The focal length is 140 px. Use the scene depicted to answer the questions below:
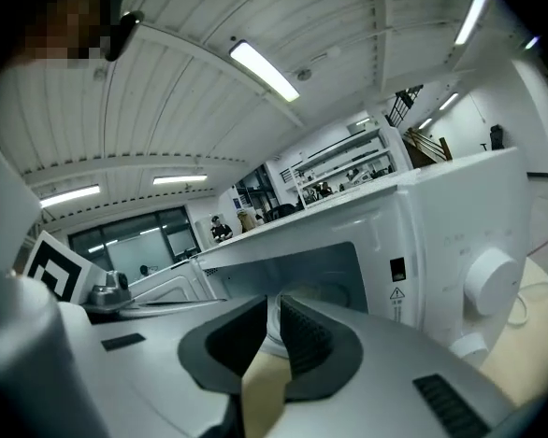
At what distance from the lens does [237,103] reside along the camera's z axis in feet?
6.225

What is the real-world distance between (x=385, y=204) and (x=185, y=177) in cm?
343.0

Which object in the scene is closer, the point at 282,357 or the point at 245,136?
the point at 282,357

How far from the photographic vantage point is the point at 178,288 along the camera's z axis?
226 mm

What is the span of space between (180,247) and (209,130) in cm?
359.3

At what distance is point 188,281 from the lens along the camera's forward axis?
24.3 cm

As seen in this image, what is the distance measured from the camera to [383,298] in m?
0.101

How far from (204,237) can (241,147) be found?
285.1cm

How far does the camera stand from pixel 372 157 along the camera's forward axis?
2239mm

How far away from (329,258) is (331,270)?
0.126 ft

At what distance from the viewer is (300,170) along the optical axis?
3.223m

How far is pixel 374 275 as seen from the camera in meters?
0.104

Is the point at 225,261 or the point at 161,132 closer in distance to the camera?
the point at 225,261

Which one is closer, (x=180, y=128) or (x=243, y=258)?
(x=243, y=258)

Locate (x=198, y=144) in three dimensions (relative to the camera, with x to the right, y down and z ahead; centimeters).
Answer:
(-148.3, -149.8, 245.3)

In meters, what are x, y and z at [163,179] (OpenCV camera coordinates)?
(-2.156, -0.793, 2.315)

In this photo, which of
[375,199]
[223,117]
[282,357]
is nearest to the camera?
[375,199]

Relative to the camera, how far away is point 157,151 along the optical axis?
6.599 ft

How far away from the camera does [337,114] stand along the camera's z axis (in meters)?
2.672

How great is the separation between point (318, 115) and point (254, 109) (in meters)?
1.613

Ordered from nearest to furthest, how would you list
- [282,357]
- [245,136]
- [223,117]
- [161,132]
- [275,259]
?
[282,357], [275,259], [161,132], [223,117], [245,136]

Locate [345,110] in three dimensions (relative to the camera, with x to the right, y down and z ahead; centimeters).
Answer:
(158.4, -244.5, 255.7)

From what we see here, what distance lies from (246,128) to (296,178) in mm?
1519
